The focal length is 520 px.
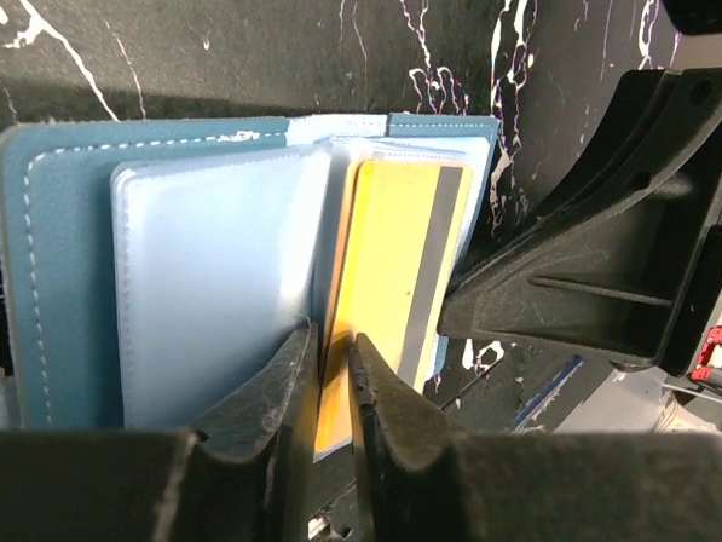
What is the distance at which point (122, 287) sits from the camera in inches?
3.60

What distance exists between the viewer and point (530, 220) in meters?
0.193

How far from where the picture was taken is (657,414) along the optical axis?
786 mm

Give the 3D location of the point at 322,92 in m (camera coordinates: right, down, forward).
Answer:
(-0.010, -0.044, 0.130)

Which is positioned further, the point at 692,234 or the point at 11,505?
the point at 692,234

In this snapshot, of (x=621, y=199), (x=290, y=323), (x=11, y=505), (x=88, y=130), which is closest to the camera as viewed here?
(x=11, y=505)

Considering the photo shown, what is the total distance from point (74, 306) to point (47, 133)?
0.030 meters

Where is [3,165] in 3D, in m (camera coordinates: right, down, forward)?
(-0.054, -0.016, 0.076)

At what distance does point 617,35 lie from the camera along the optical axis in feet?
0.804

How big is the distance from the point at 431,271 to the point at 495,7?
0.087 meters

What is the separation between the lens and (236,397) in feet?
0.304

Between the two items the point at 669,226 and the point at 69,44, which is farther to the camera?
the point at 669,226

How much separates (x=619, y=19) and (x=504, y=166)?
99 mm

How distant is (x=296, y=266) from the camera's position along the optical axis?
12.9 cm

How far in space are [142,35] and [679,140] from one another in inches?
6.23

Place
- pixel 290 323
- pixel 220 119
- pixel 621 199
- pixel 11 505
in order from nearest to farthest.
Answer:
pixel 11 505, pixel 220 119, pixel 290 323, pixel 621 199

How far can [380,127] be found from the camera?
140mm

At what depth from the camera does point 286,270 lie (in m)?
0.126

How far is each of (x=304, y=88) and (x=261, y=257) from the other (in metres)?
0.042

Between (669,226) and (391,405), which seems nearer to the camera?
(391,405)

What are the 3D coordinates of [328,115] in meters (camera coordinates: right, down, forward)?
(-0.008, -0.040, 0.134)

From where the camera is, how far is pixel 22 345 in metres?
0.085

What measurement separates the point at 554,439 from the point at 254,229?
8.9cm
